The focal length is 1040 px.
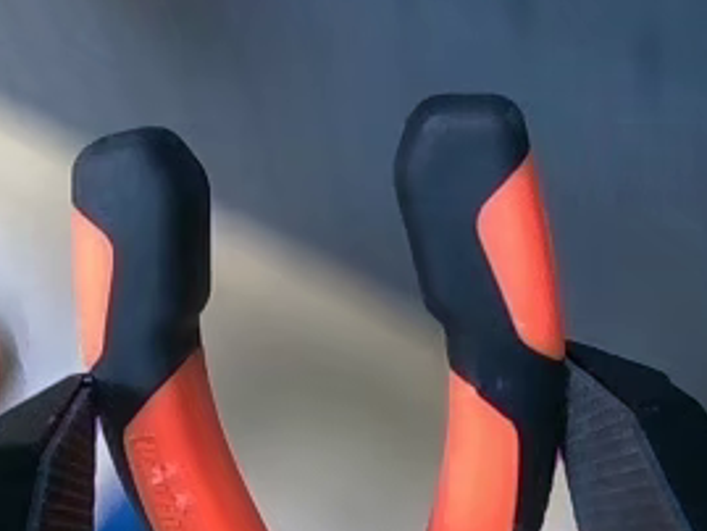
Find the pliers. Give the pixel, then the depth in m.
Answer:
(474, 498), 0.121 m

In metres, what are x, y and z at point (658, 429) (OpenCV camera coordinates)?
(0.029, 0.016, 0.102)

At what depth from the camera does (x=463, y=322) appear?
0.396 ft

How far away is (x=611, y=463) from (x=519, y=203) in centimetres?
3.0

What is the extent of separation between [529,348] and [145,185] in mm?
48

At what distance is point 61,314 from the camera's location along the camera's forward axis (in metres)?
0.333

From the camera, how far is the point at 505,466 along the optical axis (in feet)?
0.395

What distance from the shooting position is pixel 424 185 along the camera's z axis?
0.119 metres

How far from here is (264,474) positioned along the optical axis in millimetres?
299

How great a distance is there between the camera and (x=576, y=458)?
4.71 inches

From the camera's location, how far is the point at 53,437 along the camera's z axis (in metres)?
0.105

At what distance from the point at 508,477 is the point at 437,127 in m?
0.041

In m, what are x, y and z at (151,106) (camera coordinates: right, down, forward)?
(-0.063, -0.049, 0.322)

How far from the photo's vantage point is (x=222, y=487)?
0.119 meters
